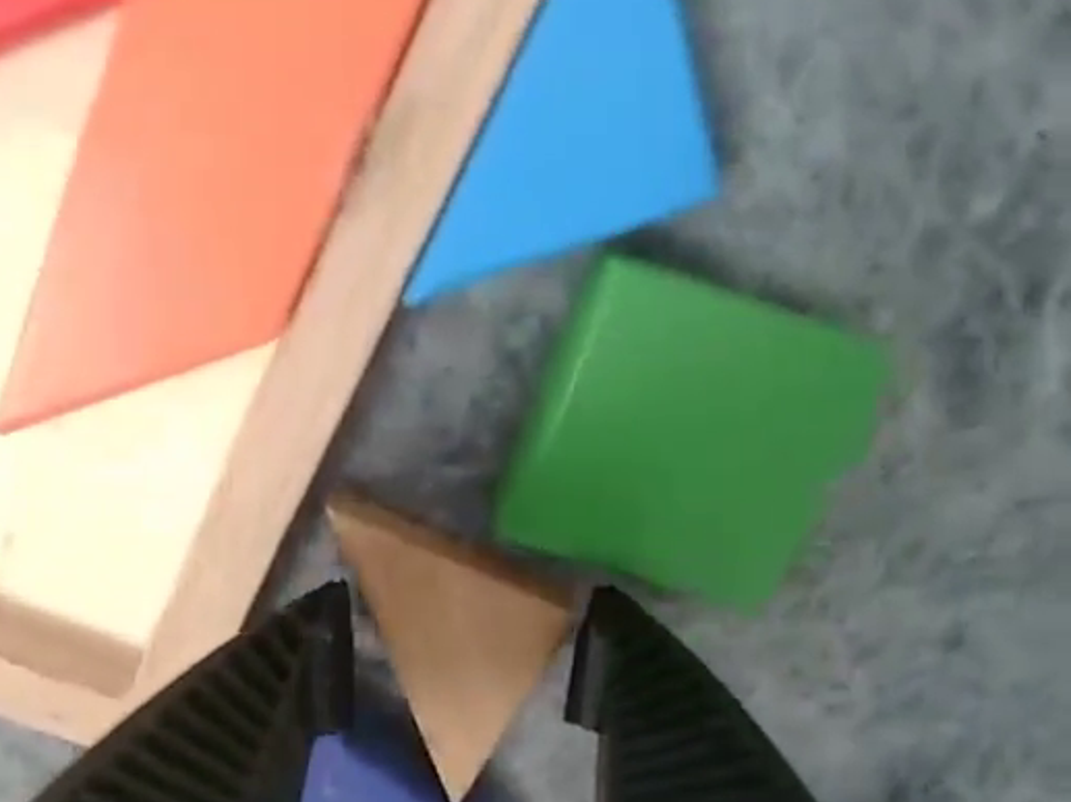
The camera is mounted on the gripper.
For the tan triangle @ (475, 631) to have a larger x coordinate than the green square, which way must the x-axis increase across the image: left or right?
Left
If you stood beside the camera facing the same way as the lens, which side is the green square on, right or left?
Right
